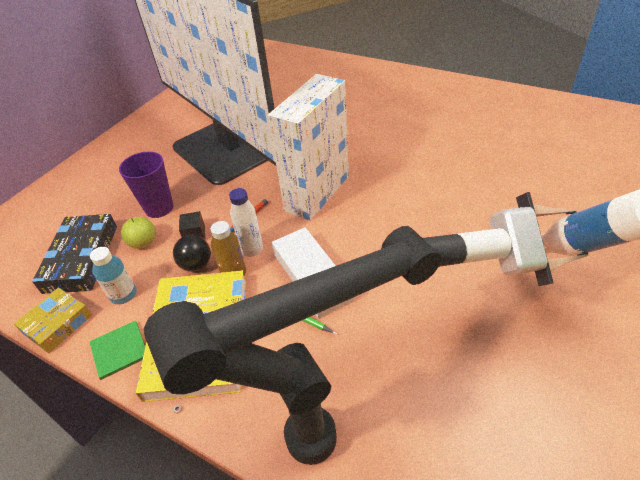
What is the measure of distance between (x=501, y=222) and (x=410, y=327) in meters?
0.22

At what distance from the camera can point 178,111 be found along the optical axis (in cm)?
129.6

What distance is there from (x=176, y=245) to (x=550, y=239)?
2.003 feet

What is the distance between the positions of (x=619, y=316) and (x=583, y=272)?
0.307 feet

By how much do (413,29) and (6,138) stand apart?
3084 millimetres

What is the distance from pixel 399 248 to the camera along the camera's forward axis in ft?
1.94

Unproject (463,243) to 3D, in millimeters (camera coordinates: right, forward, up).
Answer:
(184, 626, -4)

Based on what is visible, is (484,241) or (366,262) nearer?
(366,262)

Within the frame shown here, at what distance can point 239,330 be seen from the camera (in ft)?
1.39

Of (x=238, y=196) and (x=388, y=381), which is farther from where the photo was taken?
(x=238, y=196)

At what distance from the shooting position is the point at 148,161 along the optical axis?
0.98m

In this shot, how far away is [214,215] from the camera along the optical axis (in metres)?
1.00

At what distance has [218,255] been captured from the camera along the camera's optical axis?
0.82 meters

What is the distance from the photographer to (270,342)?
0.78m

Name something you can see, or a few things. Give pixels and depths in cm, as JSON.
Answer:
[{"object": "block", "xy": [191, 224], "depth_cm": 92.4}, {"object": "bottle", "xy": [112, 276], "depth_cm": 80.5}]

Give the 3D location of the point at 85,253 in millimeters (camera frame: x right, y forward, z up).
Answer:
(-430, 895, -25)

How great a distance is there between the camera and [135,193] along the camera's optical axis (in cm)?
95.3

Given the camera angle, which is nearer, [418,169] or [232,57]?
[232,57]
